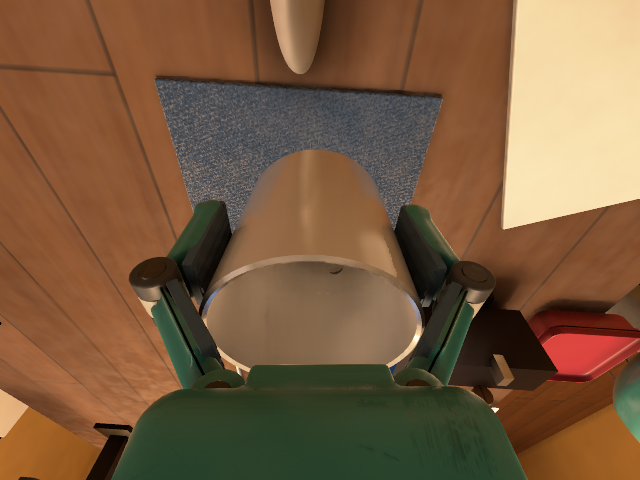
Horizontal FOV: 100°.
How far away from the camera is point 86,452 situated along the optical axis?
3260 mm

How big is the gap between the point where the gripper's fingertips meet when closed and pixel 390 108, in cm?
19.3

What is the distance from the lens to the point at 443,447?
0.046 metres

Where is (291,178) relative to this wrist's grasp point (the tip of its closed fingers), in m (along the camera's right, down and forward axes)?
(-0.011, -0.022, -0.010)

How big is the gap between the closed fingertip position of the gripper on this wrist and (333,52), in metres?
0.196

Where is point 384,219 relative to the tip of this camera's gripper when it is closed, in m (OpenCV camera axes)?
(0.032, -0.003, -0.014)

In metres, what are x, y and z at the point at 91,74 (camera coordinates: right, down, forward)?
(-0.224, -0.162, 0.264)

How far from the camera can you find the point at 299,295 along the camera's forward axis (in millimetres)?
176

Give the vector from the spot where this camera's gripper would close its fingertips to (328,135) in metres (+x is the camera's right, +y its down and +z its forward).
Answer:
(0.012, -0.104, 0.149)

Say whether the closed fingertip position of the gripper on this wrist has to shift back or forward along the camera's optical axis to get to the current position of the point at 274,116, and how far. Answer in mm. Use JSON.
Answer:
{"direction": "forward", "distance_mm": 139}

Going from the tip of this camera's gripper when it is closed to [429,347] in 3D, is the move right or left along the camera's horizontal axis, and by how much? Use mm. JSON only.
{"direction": "right", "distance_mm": 33}

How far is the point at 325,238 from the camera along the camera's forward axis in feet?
0.291

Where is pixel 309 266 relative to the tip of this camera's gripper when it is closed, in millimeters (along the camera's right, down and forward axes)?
(-5, 26, 61)

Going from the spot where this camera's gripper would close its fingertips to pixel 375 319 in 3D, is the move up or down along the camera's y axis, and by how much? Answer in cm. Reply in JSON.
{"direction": "down", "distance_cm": 5.0}

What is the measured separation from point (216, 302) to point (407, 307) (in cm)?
8.3

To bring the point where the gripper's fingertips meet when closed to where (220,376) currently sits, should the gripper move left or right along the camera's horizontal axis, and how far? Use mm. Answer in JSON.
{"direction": "left", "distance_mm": 22}

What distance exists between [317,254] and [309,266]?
0.382 feet

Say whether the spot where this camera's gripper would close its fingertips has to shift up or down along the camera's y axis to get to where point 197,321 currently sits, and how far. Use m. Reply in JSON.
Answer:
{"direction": "down", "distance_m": 0.031}

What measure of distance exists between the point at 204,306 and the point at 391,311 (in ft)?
0.288

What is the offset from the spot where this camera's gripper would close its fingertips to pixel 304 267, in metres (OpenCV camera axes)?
(-0.009, 0.027, 0.060)
